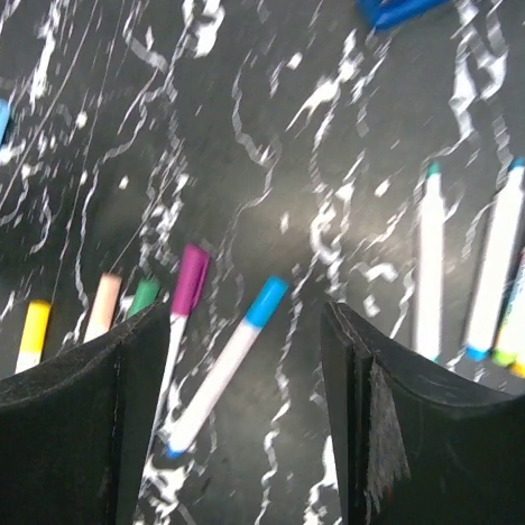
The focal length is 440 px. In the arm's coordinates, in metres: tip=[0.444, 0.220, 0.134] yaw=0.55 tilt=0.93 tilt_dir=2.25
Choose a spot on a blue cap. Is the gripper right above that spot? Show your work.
Blue cap: pixel (274, 289)
Where the gripper would land: (279, 295)
Offset right in the picture ≈ -0.003 m
Offset up in the picture ≈ 0.003 m
Picture right, in the arm's axes = (cos(yaw), sin(yaw)) = (cos(0.55), sin(0.55)) = (0.853, 0.523)
Picture up, in the arm's axes = (-sin(yaw), cos(yaw)) = (-0.523, 0.853)
Move = offset right × picture right + offset up × picture up = -0.003 × (0.853, 0.523) + 0.003 × (-0.523, 0.853) = (-0.004, 0.001) m
Goal = tip + move = (0.444, 0.220) + (-0.004, 0.001) = (0.440, 0.221) m
Distance to move = √((-0.004)² + 0.001²) = 0.004 m
Lined up (within 0.02 m)? 0.004 < 0.02, so yes
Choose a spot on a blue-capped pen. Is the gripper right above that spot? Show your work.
Blue-capped pen: pixel (186, 429)
Where the gripper would land: (279, 295)
Offset right in the picture ≈ -0.056 m
Offset up in the picture ≈ -0.080 m
Picture right, in the arm's axes = (cos(yaw), sin(yaw)) = (cos(0.55), sin(0.55)) = (0.853, 0.523)
Picture up, in the arm's axes = (-sin(yaw), cos(yaw)) = (-0.523, 0.853)
Move = offset right × picture right + offset up × picture up = -0.056 × (0.853, 0.523) + (-0.080) × (-0.523, 0.853) = (-0.006, -0.098) m
Goal = tip + move = (0.444, 0.220) + (-0.006, -0.098) = (0.438, 0.122) m
Distance to move = √((-0.006)² + (-0.098)²) = 0.098 m
Lined up (within 0.02 m)? 0.098 ≥ 0.02, so no
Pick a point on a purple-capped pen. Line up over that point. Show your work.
Purple-capped pen: pixel (194, 261)
Where the gripper would land: (279, 295)
Offset right in the picture ≈ -0.050 m
Offset up in the picture ≈ 0.019 m
Picture right, in the arm's axes = (cos(yaw), sin(yaw)) = (cos(0.55), sin(0.55)) = (0.853, 0.523)
Picture up, in the arm's axes = (-sin(yaw), cos(yaw)) = (-0.523, 0.853)
Move = offset right × picture right + offset up × picture up = -0.050 × (0.853, 0.523) + 0.019 × (-0.523, 0.853) = (-0.053, -0.010) m
Goal = tip + move = (0.444, 0.220) + (-0.053, -0.010) = (0.391, 0.210) m
Distance to move = √((-0.053)² + (-0.010)²) = 0.054 m
Lined up to begin with (within 0.02 m)? 0.054 ≥ 0.02, so no
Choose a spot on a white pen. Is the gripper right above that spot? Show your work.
White pen: pixel (500, 236)
Where the gripper would land: (279, 295)
Offset right in the picture ≈ 0.121 m
Offset up in the picture ≈ 0.033 m
Picture right, in the arm's axes = (cos(yaw), sin(yaw)) = (cos(0.55), sin(0.55)) = (0.853, 0.523)
Picture up, in the arm's axes = (-sin(yaw), cos(yaw)) = (-0.523, 0.853)
Move = offset right × picture right + offset up × picture up = 0.121 × (0.853, 0.523) + 0.033 × (-0.523, 0.853) = (0.086, 0.091) m
Goal = tip + move = (0.444, 0.220) + (0.086, 0.091) = (0.530, 0.311) m
Distance to move = √(0.086² + 0.091²) = 0.125 m
Lined up (within 0.02 m)? 0.125 ≥ 0.02, so no
